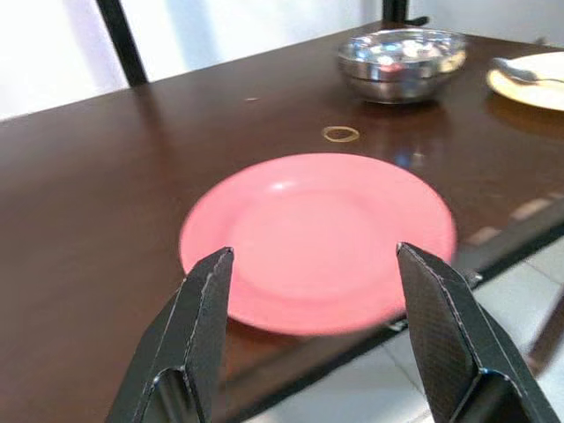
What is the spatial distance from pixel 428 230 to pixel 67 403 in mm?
243

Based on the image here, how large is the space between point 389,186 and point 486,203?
3.07 inches

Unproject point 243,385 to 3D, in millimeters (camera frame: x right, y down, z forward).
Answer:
(-23, 97, 197)

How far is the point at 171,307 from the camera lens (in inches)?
3.09

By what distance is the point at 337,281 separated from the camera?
0.758 feet

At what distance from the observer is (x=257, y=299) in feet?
0.73

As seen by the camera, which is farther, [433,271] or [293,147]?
[293,147]

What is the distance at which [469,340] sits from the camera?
2.72 inches

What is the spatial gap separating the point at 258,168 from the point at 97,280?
0.547ft

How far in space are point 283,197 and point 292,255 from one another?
74 mm

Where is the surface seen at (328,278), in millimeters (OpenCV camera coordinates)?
(28, 45, 236)

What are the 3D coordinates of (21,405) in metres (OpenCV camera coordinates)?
(-0.145, 0.108, 0.198)

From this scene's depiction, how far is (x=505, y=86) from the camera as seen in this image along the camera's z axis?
1.426 feet

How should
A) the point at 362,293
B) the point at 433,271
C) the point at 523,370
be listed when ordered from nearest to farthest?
the point at 523,370, the point at 433,271, the point at 362,293

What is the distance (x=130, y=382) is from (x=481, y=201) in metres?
0.30

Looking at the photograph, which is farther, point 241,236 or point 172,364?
point 241,236

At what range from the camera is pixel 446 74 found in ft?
1.37

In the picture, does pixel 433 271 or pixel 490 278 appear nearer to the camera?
pixel 433 271

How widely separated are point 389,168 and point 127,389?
0.28 m

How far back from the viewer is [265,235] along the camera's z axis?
28.3 centimetres

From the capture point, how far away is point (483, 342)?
0.07m

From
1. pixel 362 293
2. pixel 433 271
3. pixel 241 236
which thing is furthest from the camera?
pixel 241 236

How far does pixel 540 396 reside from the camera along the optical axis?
2.47 inches
